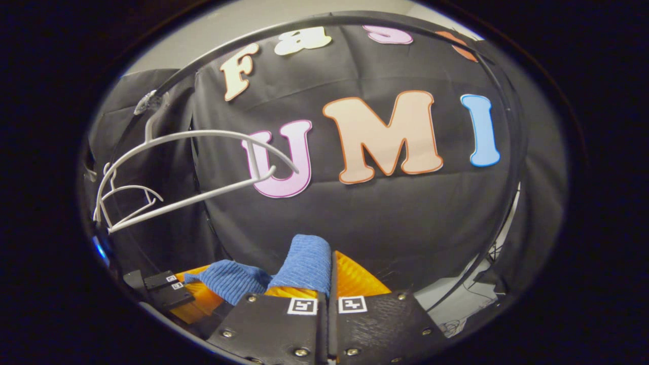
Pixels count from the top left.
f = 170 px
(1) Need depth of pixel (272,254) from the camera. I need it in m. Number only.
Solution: 0.66
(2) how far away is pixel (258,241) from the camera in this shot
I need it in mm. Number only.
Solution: 654
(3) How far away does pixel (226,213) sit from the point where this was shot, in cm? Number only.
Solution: 64
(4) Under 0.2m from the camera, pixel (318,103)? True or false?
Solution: False
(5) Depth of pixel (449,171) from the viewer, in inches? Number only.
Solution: 17
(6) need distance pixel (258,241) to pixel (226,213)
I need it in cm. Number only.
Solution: 21
